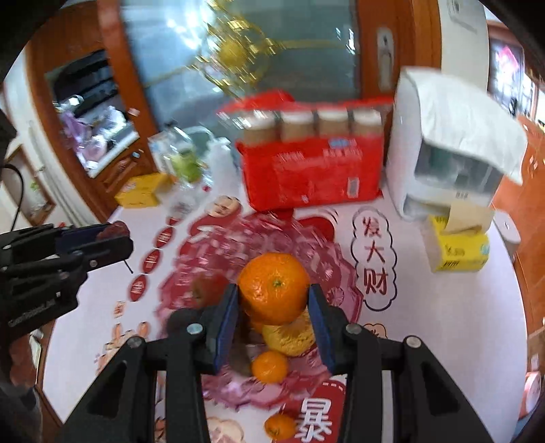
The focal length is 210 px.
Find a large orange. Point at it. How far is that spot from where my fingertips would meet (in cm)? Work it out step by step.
Where the fingertips would meet: pixel (275, 291), depth ≈ 12.9 cm
Large orange: pixel (273, 283), depth ≈ 10.9 cm
Forward = object depth - fingertip depth = 10.9 - 12.9 = -2.0 cm
Right of the fingertips ≈ -0.1 cm
Down from the fingertips ≈ -1.0 cm
Distance = sqrt(forward^2 + right^2 + down^2) = sqrt((-2.0)^2 + (-0.1)^2 + (-1.0)^2) = 2.2 cm
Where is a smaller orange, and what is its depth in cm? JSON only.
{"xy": [269, 366], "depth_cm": 19.0}
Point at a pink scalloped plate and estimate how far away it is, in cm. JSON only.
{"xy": [222, 249], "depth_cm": 33.1}
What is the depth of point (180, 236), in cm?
42.8
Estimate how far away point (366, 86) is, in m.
0.341
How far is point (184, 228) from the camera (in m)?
0.441
